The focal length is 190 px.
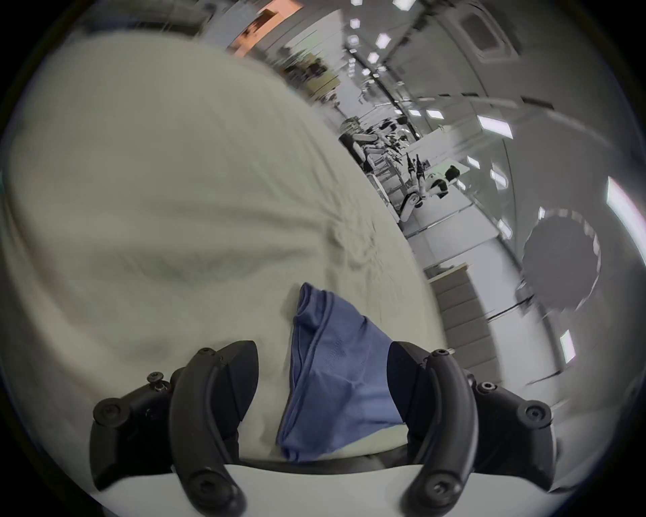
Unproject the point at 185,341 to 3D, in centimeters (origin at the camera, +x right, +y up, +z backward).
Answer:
(-7.3, -4.3, -7.8)

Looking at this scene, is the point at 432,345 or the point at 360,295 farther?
the point at 432,345

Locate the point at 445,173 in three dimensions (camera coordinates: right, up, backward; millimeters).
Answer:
(1811, 1271, -2267)

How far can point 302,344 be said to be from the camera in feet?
0.462

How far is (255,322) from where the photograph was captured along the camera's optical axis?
119 millimetres

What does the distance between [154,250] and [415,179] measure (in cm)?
303.9

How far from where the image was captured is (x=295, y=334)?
141mm

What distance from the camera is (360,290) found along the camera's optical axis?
266 millimetres

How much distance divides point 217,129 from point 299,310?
0.216m

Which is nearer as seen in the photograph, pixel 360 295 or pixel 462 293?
pixel 360 295

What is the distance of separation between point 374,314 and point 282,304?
0.176 metres

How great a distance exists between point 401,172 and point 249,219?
4229 mm

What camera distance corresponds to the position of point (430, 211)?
366.2 cm

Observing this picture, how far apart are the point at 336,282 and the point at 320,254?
0.038 metres

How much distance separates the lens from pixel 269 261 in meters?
0.154

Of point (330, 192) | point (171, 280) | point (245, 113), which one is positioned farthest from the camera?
point (330, 192)

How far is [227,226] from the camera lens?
13.2cm

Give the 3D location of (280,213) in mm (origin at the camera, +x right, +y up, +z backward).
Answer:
(-44, 47, -192)

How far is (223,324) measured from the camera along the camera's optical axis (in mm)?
100

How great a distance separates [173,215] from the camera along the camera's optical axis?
9.8 cm

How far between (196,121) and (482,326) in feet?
5.104

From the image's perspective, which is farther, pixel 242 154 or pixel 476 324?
pixel 476 324

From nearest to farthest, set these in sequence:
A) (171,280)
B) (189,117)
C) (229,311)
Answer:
(171,280) < (229,311) < (189,117)
